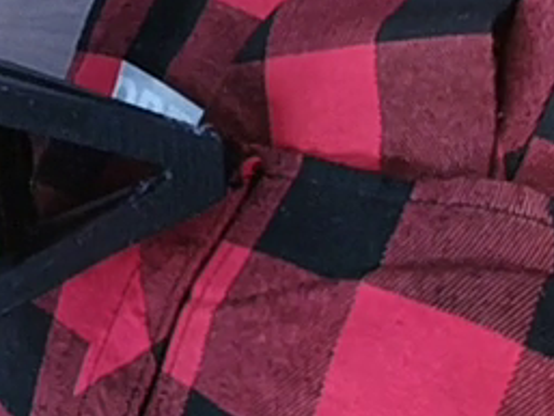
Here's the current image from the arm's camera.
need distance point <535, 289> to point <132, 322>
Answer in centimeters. ~11.1cm
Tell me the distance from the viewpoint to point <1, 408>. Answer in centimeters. ~23.4cm
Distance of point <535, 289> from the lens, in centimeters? ~13.0cm
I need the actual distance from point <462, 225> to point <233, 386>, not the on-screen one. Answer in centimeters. ~6.6cm
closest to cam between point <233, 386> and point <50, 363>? point <233, 386>
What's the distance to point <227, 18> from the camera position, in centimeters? ~22.7cm
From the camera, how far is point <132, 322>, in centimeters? ~19.6cm
